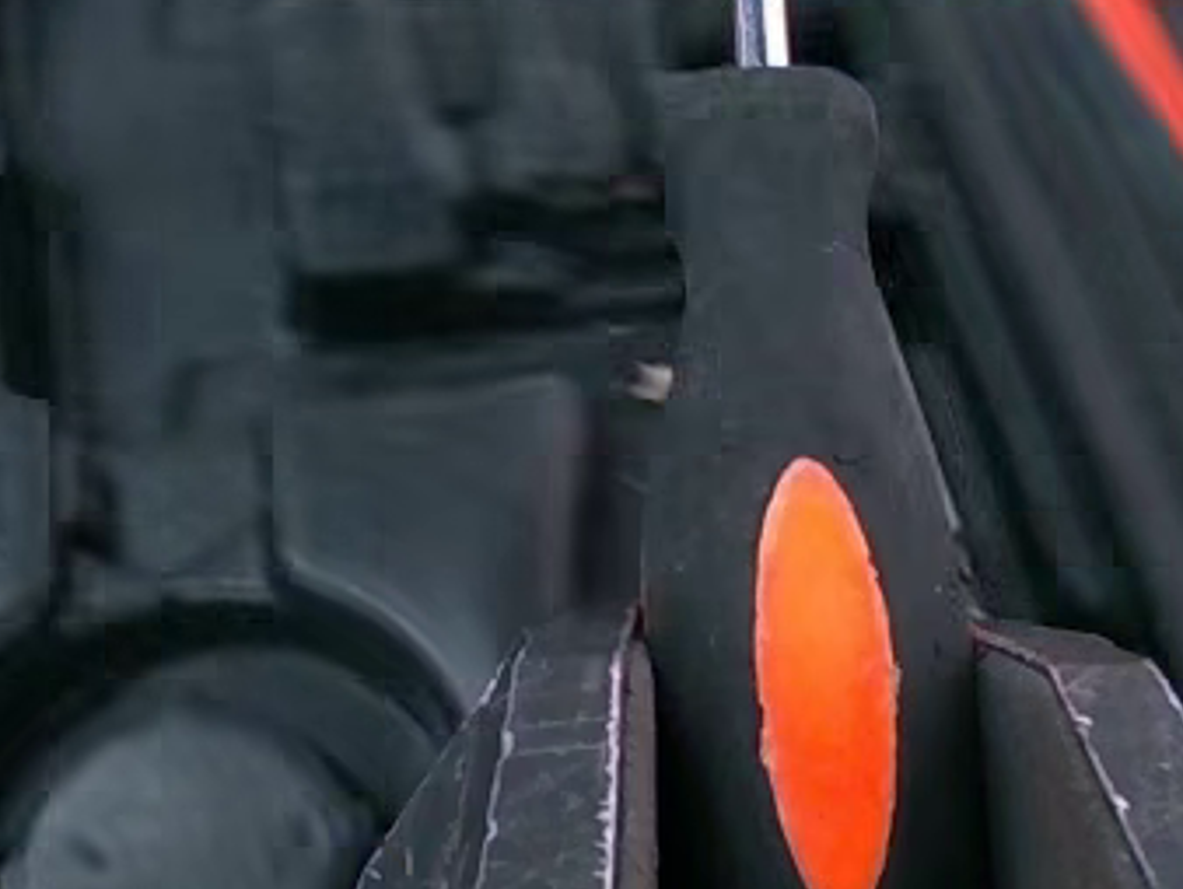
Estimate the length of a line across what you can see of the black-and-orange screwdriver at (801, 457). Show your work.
Actual size: about 1.8 cm
Edge pixels: (660, 466), (926, 450)
Size in the image = sqrt((926 - 660)^2 + (466 - 450)^2) = 266 px
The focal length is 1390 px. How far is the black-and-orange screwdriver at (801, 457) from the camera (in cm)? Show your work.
Distance from the camera = focal length * actual size / size in the image = 1390 * 1.8 / 266 = 9.4 cm
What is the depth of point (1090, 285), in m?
0.168
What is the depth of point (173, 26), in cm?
19.7
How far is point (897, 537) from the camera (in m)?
0.089
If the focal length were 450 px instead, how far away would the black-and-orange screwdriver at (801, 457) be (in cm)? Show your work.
Distance from the camera = focal length * actual size / size in the image = 450 * 1.8 / 266 = 3.0 cm
